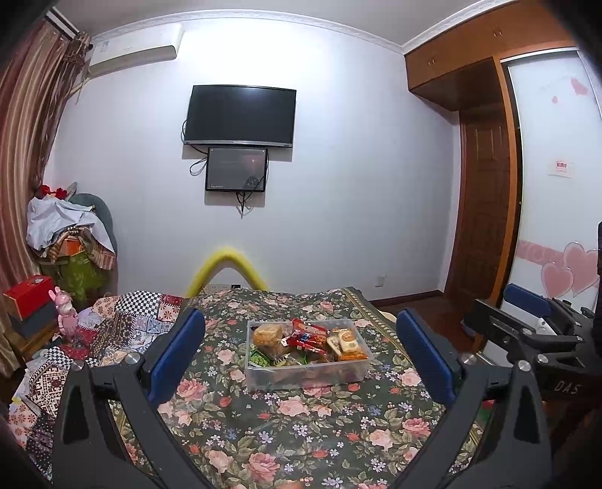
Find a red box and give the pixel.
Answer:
[28, 299]

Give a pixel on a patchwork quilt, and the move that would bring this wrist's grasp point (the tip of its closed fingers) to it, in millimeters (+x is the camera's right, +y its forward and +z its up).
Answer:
[112, 331], offset (-800, 550, -338)

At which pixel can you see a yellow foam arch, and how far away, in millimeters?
[227,255], 1541 millimeters

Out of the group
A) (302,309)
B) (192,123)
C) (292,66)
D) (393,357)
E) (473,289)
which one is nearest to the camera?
(393,357)

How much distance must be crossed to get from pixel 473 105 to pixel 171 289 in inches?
123.76

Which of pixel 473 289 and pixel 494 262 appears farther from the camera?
pixel 473 289

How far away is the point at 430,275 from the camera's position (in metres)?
2.140

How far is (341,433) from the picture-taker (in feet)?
0.933

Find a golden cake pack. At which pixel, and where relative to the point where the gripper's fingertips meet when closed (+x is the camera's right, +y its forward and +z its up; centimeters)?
[267,335], offset (-6.6, 28.9, -14.3)

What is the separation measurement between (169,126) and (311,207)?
119.2 centimetres

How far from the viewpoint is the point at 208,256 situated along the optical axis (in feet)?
5.016

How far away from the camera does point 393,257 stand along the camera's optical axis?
1942mm

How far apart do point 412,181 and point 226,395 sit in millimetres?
2029

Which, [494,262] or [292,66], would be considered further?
[494,262]

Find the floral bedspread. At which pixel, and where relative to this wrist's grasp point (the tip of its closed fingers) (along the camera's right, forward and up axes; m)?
(301,433), offset (0.000, 0.159, -0.282)

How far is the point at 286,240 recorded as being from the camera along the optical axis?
65.06 inches

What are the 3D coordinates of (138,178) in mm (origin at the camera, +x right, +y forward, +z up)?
(-1143, 1277, 453)

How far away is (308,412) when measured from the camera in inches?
13.21

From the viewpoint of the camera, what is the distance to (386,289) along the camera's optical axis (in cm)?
200.7

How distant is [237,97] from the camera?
50.28 inches

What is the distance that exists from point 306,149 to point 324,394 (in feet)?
4.935

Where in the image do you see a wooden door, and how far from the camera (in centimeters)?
(485, 217), 163.0 centimeters

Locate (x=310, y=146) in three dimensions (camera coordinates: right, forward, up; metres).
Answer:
(0.060, 1.545, 0.691)
